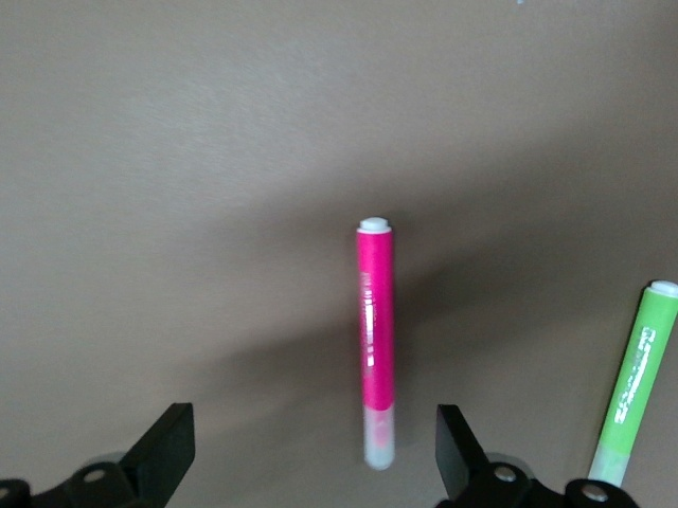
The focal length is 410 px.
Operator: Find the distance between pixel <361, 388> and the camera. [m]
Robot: 0.217 m
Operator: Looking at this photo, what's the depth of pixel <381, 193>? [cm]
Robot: 19.0 cm
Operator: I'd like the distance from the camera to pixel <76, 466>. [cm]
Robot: 21.7 cm
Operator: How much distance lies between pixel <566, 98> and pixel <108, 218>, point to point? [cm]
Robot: 21.4 cm
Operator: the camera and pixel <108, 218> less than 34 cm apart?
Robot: yes
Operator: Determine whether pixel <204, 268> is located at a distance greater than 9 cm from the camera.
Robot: yes
